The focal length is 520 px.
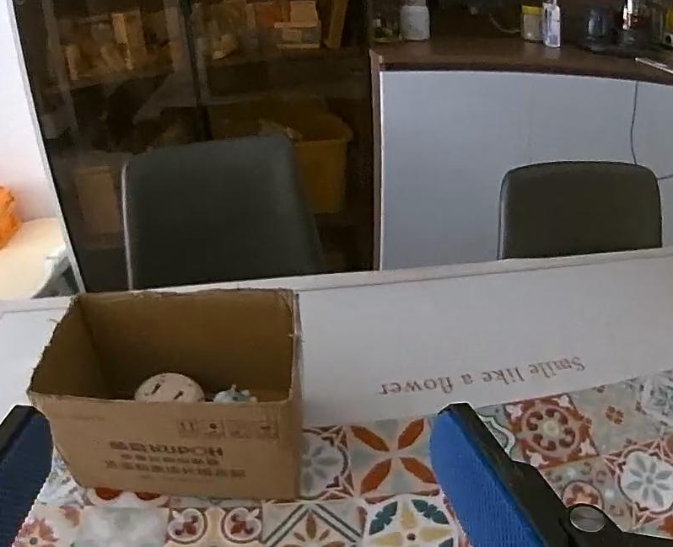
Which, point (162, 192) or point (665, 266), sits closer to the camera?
point (665, 266)

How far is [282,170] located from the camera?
1040 mm

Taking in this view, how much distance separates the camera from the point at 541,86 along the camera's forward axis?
3.651ft

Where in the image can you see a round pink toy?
(166, 388)

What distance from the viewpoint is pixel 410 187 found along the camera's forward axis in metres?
1.220

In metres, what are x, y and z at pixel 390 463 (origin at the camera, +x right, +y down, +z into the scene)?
(0.059, 0.192, 0.506)

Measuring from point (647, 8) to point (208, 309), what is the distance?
1530mm

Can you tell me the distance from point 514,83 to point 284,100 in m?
0.589

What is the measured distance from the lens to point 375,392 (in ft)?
1.944

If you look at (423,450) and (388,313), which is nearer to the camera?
(423,450)

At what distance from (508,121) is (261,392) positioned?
2.968 ft

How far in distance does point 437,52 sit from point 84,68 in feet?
2.827

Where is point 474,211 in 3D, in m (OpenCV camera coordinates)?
(0.348, -0.153, 1.267)

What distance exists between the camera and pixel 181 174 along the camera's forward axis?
1004 mm

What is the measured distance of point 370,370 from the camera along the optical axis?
62.1 centimetres

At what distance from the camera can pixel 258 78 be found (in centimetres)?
124.9

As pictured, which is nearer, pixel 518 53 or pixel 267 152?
pixel 267 152

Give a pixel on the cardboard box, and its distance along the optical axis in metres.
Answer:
[174,430], 0.395 metres

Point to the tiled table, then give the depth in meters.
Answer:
[318, 540], 0.430 meters

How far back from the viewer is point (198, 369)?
0.551 m
